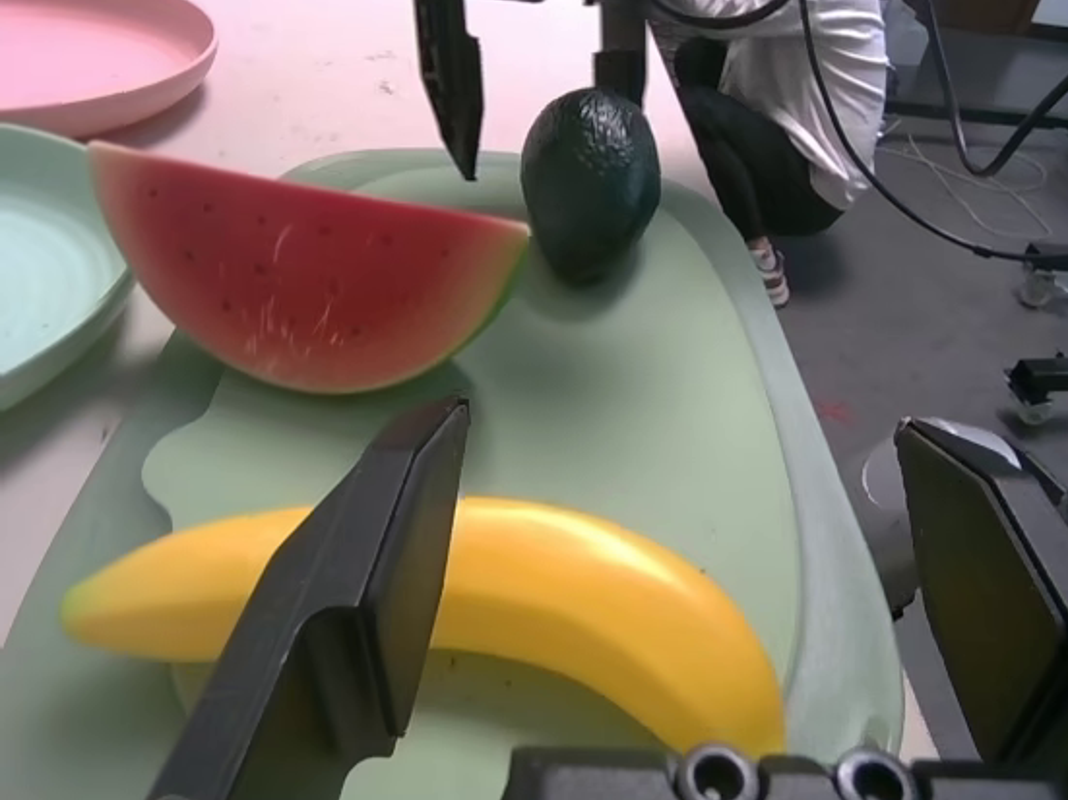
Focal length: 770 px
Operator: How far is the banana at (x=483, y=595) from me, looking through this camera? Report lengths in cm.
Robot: approximately 15.9 cm
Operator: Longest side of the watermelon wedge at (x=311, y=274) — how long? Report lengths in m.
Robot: approximately 0.101 m
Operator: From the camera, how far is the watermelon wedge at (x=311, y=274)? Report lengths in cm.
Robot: approximately 20.6 cm
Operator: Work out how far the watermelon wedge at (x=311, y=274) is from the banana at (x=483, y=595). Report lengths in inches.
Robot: approximately 4.1 in
